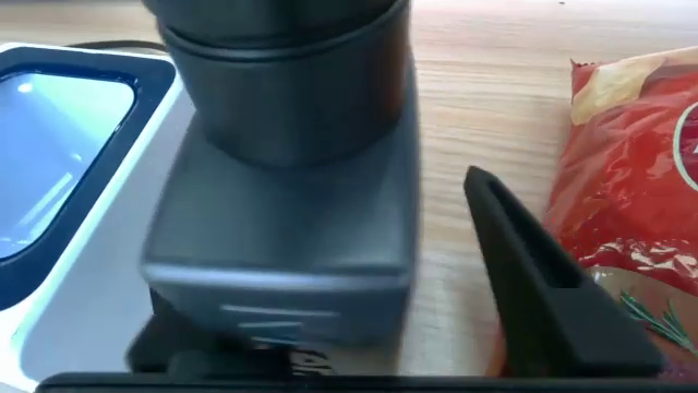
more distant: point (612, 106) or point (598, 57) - point (598, 57)
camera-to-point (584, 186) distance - 135 mm
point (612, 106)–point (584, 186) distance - 48 mm
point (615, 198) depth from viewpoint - 120 mm
